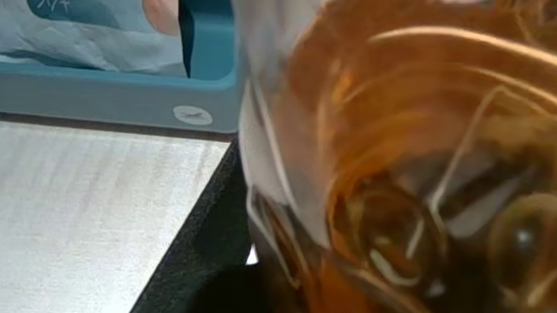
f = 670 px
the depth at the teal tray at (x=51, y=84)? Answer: 22.8 cm.
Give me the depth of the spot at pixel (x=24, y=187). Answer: 24.3 cm.
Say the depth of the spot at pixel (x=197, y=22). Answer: 24.8 cm.
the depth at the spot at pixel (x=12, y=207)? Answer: 24.0 cm.
